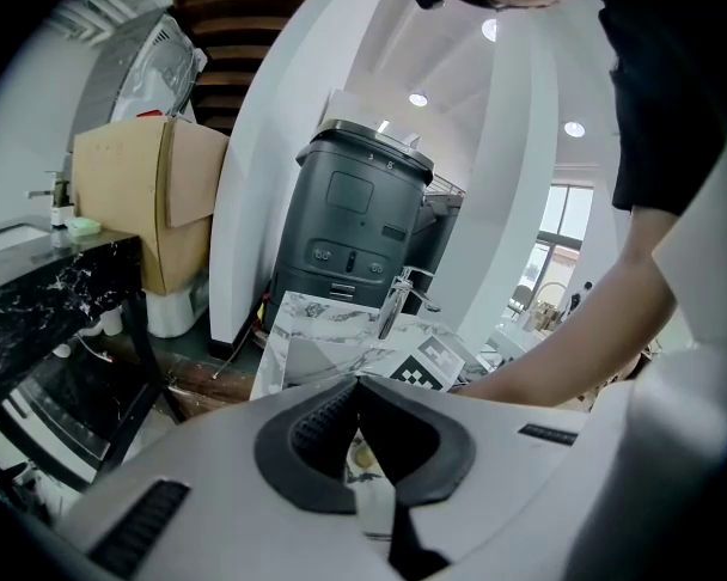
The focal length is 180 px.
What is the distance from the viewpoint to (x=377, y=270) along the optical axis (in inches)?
29.77

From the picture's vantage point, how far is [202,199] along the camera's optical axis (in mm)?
376

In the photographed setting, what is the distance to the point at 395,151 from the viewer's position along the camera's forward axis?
0.548 metres

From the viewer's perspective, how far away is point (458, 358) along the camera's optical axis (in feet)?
0.714

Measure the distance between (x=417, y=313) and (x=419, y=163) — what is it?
2.070 feet

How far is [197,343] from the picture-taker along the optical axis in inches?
25.79

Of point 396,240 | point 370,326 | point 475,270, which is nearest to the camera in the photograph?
point 370,326

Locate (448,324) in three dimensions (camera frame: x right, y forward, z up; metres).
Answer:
(0.304, 0.609, -0.121)

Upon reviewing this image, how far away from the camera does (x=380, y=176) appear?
0.609 meters

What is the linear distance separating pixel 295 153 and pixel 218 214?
29.35 inches

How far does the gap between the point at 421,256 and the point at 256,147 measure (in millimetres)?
958

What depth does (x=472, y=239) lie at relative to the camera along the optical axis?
0.574m

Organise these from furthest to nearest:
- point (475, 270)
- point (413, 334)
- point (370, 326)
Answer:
1. point (475, 270)
2. point (413, 334)
3. point (370, 326)

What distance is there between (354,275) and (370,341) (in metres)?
0.390

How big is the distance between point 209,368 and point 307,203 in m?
0.781

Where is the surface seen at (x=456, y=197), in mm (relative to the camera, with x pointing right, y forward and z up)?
(501, 855, 497)

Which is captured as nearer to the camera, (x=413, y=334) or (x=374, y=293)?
(x=413, y=334)

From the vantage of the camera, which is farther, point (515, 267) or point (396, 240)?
point (396, 240)

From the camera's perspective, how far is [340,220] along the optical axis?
633 mm

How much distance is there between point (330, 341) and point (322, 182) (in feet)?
1.789

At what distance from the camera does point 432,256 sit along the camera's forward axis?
99.8 centimetres

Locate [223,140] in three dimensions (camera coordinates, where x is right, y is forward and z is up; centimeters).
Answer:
(-41.5, 35.7, 45.0)

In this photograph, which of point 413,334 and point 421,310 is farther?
point 421,310
